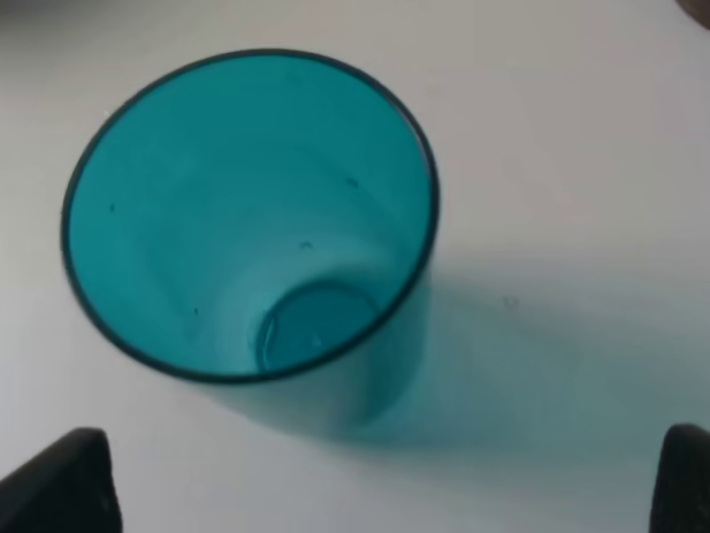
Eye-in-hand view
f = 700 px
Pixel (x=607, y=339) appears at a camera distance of 0.218m.
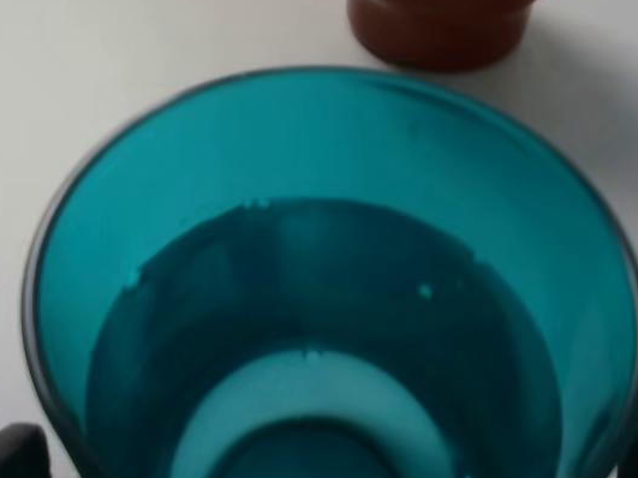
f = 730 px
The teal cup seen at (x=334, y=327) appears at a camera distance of 0.141m.
